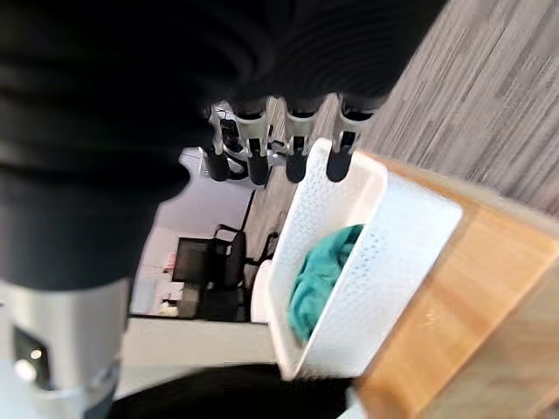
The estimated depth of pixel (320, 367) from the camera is 39.8 centimeters.
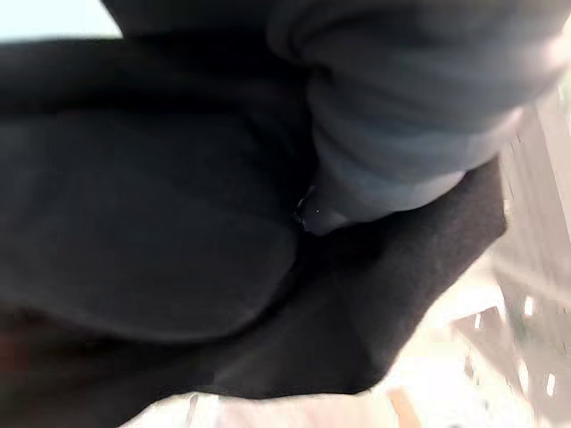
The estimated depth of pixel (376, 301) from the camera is 11.1 centimeters.
